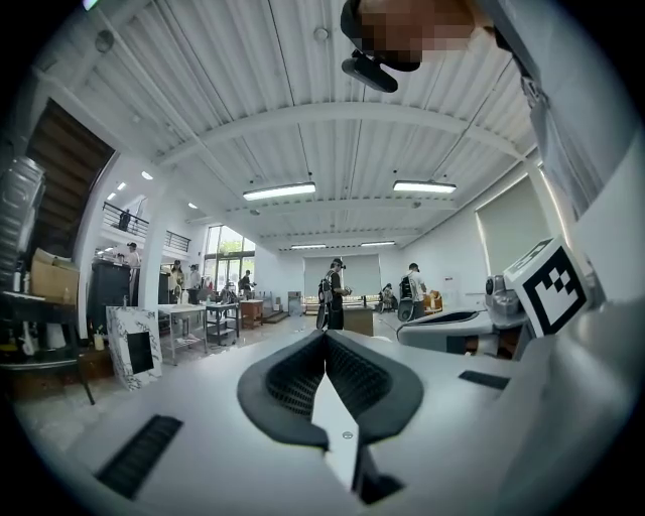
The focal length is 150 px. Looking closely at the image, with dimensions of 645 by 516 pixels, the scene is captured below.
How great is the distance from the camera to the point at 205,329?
212.5 centimetres

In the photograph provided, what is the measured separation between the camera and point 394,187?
2141 millimetres

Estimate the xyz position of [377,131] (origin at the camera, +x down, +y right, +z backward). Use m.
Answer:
(-1.573, 0.681, -1.511)

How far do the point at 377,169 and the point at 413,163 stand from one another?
0.602m

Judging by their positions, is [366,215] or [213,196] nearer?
[213,196]

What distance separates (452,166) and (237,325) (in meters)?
5.250

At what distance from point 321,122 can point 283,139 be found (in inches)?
20.76

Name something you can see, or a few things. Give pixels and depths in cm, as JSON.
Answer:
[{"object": "hall", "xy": [333, 293], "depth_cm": 260.5}]

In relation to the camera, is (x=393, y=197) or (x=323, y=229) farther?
(x=323, y=229)

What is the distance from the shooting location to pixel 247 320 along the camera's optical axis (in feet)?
12.461

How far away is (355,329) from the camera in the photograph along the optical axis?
2.230m

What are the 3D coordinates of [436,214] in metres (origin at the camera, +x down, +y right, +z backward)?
(-1.220, 3.174, -3.573)

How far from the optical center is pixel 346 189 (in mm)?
2737

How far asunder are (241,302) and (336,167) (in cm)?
399.5

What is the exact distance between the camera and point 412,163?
1990 mm

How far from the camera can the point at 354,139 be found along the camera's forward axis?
1651 mm

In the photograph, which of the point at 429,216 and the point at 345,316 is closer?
the point at 345,316

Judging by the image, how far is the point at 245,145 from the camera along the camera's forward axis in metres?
1.615
